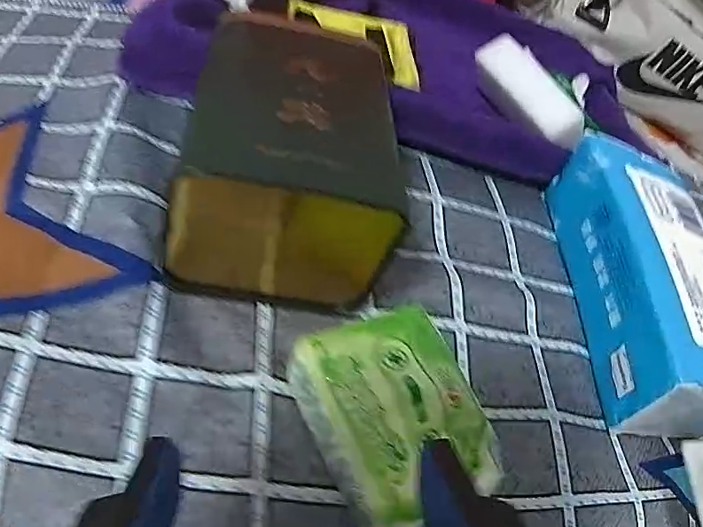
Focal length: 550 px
Check whether the width of the dark green tin is under 5 centimetres. -> no
Report the point-to-point distance between the grey checked bedspread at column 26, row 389 and the purple towel at column 469, row 123. (Unit: centimeters) Leave out the unit. -> 24.9
distance from the dark green tin at column 292, row 167 to the green tissue pack at column 394, row 415? (Unit: centimeters) Leave out the unit. -> 8.6
How far away does the grey checked bedspread sit from the point where this was shot? (Unit: centimeters) Leave out the unit. -> 16.7
For my depth test, please say which of the purple towel and the dark green tin is the farther object. -> purple towel
